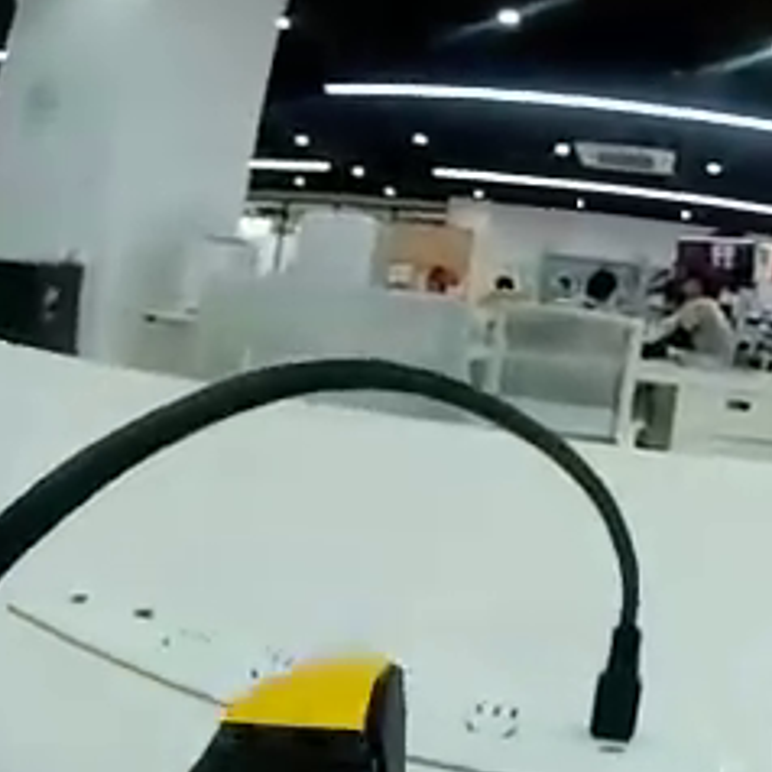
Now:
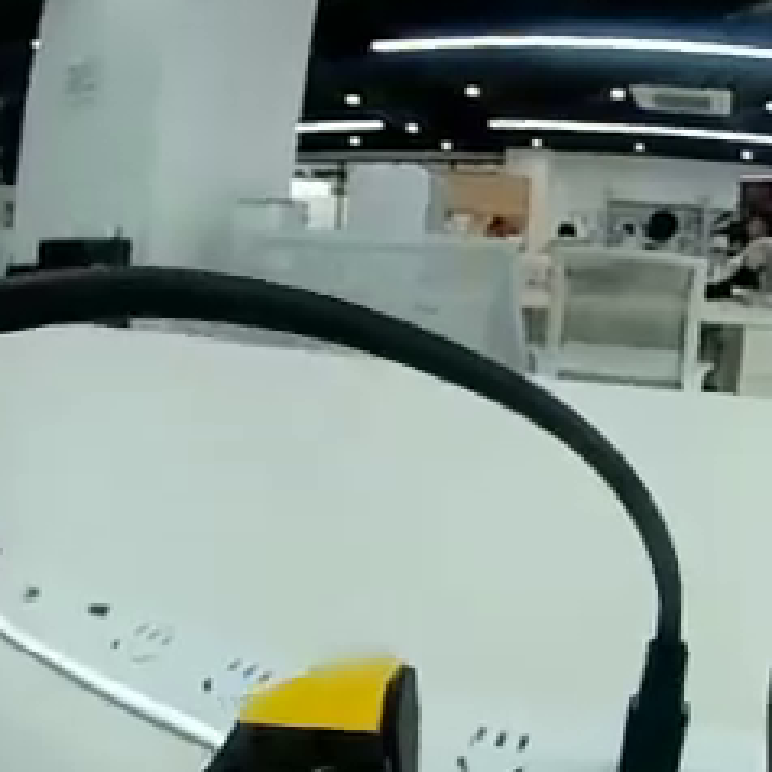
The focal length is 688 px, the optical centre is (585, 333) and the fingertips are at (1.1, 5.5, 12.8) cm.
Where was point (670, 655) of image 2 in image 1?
[628, 638]
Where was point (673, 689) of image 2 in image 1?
[630, 665]
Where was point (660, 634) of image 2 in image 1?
[622, 621]
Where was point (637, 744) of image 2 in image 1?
[604, 709]
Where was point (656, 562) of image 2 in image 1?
[622, 558]
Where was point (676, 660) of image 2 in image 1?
[633, 642]
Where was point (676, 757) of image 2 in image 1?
[633, 718]
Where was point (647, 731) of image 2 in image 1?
[612, 698]
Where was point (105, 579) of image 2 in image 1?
[87, 569]
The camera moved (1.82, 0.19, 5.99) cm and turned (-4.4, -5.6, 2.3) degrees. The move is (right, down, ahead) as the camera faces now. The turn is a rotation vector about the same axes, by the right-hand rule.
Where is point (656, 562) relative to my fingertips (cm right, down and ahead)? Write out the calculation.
Match in image 1: (622, 558)
Lens distortion: small
With the camera's turn undone = (622, 558) rotated by (4.4, 5.6, -2.3) degrees = (696, 500)
Shift in y = 500 - 562 = -62 px
Pixels from centre = 500 - 333 = 167 px
Depth = (focal length · move down - pixels from centre · move ahead) / shift = (688 · 0.19 - 167 · 5.99) / (-62) = (130.72 - 1000.33) / (-62) = -869.61 / (-62) = 14.0 cm
Right of the camera ≈ 1.5 cm
Down from the camera ≈ 4.9 cm
Offset = (right, down, depth) - fingertips = (1.5, 4.9, 14.0) - (1.1, 5.5, 12.8) = (0.4, -0.6, 1.2) cm
Between the fingers? maybe
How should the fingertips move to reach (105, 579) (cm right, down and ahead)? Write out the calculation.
Match in image 1: (87, 569)
Lens distortion: too large to triangulate
Depth ≈ 21.9 cm
Right of the camera ≈ -19.8 cm
Down from the camera ≈ 10.1 cm
Offset = (right, down, depth) - fingertips = (-19.8, 10.1, 21.9) - (1.1, 5.5, 12.8) = (-20.9, 4.6, 9.1) cm
Between the fingers? no
